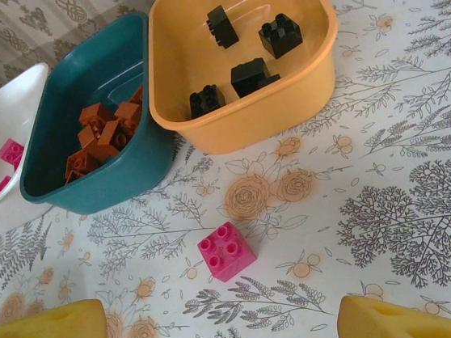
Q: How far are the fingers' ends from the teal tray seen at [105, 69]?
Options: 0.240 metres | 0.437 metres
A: 0.437 metres
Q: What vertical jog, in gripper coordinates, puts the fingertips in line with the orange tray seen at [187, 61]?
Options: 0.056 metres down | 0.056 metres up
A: 0.056 metres up
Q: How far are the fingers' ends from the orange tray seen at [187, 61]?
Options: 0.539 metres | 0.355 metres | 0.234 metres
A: 0.355 metres
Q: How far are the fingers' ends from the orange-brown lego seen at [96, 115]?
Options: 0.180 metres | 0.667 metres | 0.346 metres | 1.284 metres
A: 0.346 metres
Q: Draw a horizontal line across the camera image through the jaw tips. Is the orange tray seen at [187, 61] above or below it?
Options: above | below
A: above
